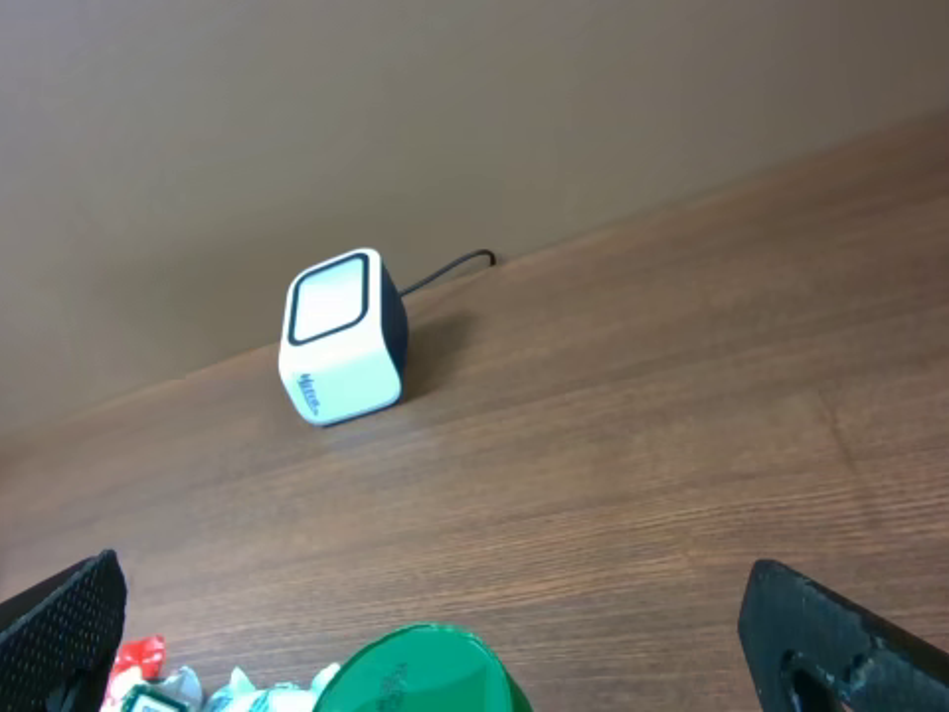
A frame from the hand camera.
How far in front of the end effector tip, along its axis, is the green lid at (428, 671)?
6.0 cm ahead.

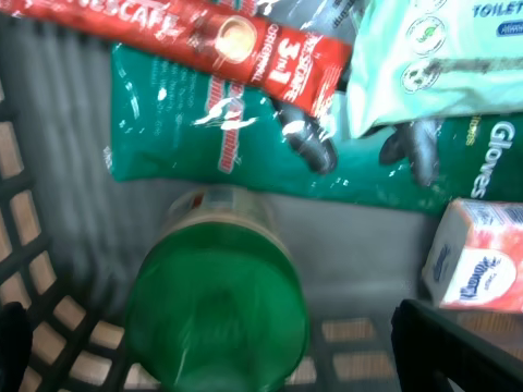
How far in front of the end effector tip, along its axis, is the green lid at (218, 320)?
1.8 cm ahead.

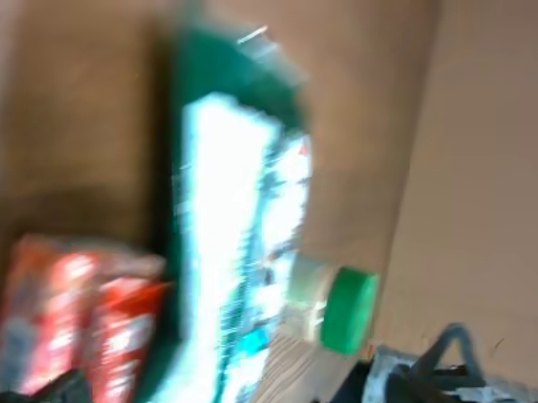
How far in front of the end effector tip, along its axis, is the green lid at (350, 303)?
18.1 cm ahead.

